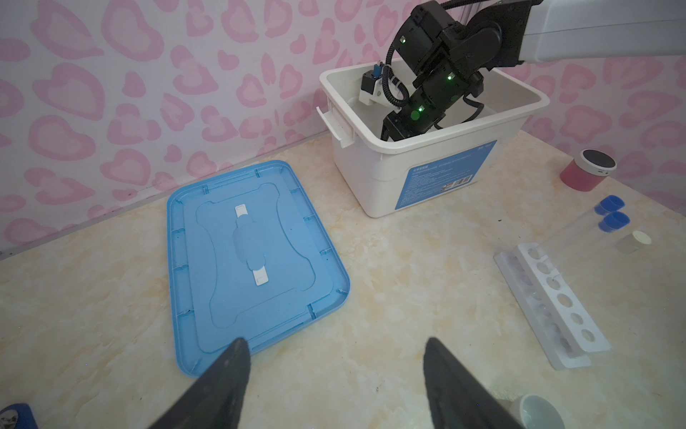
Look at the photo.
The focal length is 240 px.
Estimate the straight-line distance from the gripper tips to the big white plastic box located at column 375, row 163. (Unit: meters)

Estimated at 0.283 m.

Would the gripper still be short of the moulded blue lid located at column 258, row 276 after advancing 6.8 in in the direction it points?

yes

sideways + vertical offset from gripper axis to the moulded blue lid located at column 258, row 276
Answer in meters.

Move 0.114 m to the left and 0.162 m down.

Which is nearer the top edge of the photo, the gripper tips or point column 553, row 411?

The gripper tips are nearer the top of the photo than point column 553, row 411.

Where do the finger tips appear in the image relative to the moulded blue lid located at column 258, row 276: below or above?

In the image, the finger tips are below the moulded blue lid located at column 258, row 276.

